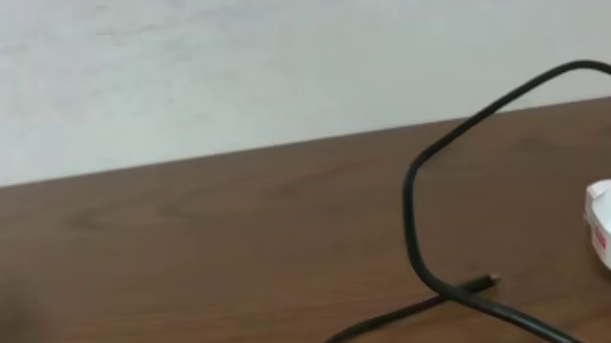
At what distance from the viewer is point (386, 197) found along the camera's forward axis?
0.495m

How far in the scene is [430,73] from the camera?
1.920 feet

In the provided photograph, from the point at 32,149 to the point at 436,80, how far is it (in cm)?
43.1

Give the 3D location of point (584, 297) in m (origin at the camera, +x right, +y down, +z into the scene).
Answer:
(0.165, 0.074, 0.332)

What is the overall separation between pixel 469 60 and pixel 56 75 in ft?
1.338

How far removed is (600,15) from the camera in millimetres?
538

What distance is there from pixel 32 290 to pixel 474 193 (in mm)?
357

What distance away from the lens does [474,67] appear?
577mm

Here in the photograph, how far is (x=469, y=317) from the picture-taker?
1.125 ft

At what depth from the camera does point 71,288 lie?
48.5 cm

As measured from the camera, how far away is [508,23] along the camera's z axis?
554mm

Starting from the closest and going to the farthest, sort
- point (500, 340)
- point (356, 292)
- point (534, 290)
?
1. point (500, 340)
2. point (534, 290)
3. point (356, 292)

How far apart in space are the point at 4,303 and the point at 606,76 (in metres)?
0.567

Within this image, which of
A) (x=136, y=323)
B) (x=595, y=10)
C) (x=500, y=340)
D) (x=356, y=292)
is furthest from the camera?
(x=595, y=10)

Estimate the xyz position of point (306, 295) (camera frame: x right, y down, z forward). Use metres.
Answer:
(0.002, 0.083, 0.402)

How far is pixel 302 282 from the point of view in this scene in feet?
1.365

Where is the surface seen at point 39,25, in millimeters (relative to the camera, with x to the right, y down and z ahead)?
(-249, -137, 620)

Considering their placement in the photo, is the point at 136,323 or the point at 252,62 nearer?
the point at 136,323

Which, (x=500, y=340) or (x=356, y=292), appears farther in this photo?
(x=356, y=292)

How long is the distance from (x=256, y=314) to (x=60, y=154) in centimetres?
37.9

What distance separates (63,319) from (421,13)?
0.394m

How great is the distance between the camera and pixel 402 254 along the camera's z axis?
41.6 cm

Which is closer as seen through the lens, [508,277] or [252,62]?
[508,277]
